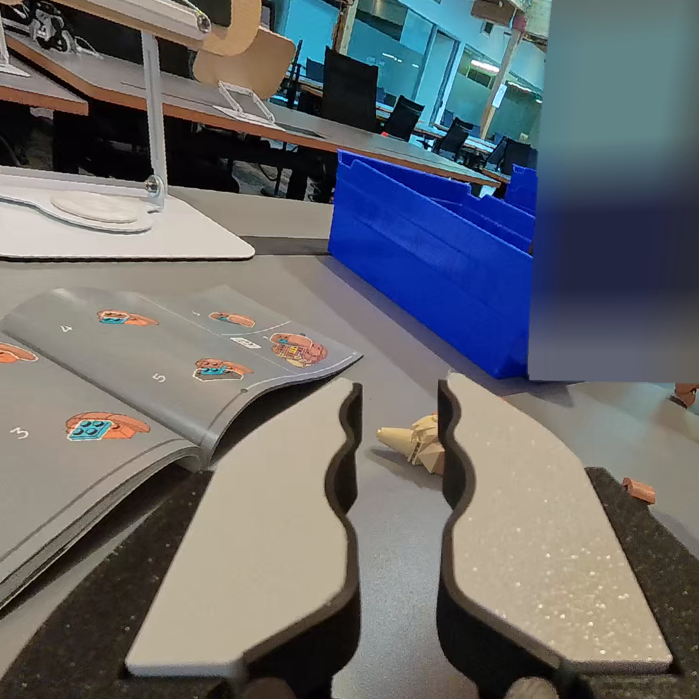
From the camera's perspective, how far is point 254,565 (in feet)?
0.243

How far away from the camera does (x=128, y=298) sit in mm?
319

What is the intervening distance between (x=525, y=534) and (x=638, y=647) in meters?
0.022

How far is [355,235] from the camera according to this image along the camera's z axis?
1.807 ft

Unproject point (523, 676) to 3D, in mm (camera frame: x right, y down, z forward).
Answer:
(23, 43, 59)

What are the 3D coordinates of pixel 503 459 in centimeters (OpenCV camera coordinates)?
(3.0, 2.1, 9.2)

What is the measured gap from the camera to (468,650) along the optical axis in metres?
0.066

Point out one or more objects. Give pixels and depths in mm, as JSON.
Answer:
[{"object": "white stand", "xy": [58, 219], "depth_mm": 445}, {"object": "grey desk", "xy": [685, 503], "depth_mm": 324}]

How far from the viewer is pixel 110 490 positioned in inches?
7.23

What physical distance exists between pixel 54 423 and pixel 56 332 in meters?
0.080

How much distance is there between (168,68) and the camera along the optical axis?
2.379 metres

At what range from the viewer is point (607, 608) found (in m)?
0.061

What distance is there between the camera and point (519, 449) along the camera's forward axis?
9.4cm
